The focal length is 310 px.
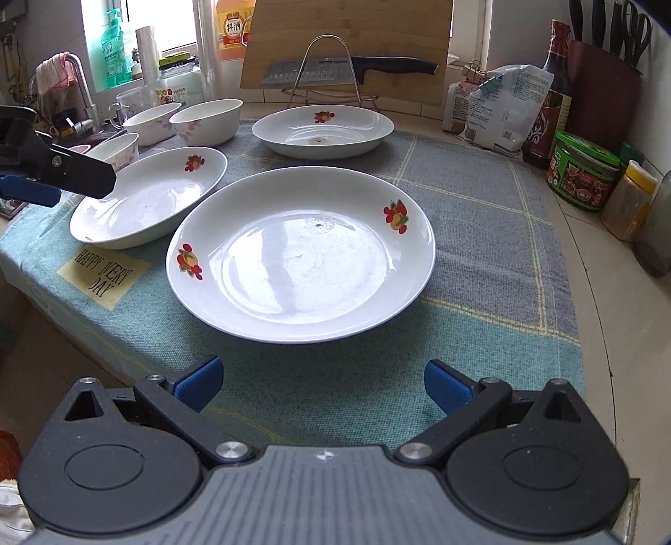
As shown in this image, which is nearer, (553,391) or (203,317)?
(553,391)

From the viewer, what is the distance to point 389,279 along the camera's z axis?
0.18 meters

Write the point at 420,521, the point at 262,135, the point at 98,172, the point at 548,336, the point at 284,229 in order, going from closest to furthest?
the point at 420,521 → the point at 98,172 → the point at 548,336 → the point at 284,229 → the point at 262,135

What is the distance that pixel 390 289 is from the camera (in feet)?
0.57

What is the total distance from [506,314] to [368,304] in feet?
0.29

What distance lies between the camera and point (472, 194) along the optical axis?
273 mm

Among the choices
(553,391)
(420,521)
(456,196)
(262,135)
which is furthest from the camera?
(262,135)

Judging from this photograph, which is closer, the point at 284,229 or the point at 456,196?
the point at 284,229

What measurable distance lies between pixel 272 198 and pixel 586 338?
10.05 inches

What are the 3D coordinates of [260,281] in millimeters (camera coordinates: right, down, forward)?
(-47, -5, 189)

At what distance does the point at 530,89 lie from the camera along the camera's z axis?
0.906ft

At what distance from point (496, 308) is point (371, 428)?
10.9 cm

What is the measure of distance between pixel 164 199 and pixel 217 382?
234 mm

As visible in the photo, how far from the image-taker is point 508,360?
0.15 meters

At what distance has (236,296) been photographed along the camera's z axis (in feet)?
0.59

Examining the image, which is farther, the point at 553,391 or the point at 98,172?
the point at 98,172

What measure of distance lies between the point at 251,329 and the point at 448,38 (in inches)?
17.67

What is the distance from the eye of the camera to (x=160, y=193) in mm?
275

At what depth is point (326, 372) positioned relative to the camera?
5.99 inches

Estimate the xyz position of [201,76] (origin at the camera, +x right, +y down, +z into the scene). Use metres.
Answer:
(-0.258, -0.411, 0.453)

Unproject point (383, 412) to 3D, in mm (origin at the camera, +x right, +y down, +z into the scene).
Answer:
(22, 57, 137)

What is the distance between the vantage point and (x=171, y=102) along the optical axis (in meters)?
0.46

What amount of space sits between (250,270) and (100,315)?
0.12m
